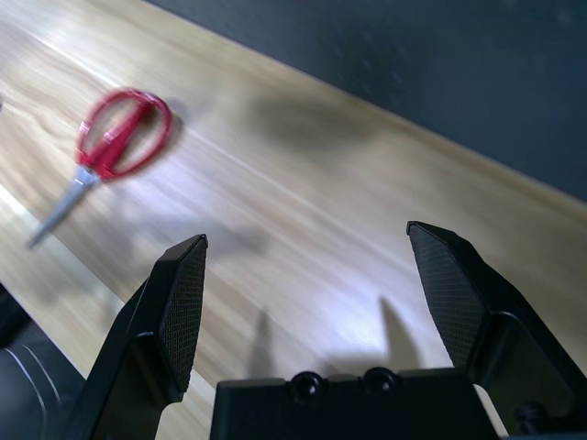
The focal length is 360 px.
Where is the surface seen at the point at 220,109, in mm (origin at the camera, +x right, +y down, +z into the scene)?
(-58, -95, 309)

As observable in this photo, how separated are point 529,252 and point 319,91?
194 mm

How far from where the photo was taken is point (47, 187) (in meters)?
0.305

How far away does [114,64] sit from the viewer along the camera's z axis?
348 mm

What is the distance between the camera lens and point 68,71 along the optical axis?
1.169 ft

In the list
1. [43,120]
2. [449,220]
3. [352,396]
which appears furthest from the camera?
[43,120]

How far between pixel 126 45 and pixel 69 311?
257mm

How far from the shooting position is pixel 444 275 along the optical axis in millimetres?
102

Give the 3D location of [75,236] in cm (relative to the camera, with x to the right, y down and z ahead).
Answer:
(-17.1, 1.3, 28.8)

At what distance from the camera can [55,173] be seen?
1.016ft

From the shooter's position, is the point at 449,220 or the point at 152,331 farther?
the point at 449,220

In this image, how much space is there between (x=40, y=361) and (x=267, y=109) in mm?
282

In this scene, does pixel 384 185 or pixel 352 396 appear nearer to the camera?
pixel 352 396

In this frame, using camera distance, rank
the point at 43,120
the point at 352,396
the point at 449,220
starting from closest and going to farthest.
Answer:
1. the point at 352,396
2. the point at 449,220
3. the point at 43,120

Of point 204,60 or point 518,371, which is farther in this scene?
point 204,60

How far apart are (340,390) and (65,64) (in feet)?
1.384

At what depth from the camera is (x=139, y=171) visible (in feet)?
0.992

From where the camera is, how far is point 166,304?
3.38 inches

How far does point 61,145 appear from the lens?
321 millimetres

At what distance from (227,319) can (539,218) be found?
0.220 m

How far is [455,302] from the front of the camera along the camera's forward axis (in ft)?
0.309

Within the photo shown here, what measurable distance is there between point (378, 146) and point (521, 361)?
0.217 meters

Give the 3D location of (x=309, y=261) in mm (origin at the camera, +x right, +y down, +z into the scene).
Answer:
(15, 29, 251)
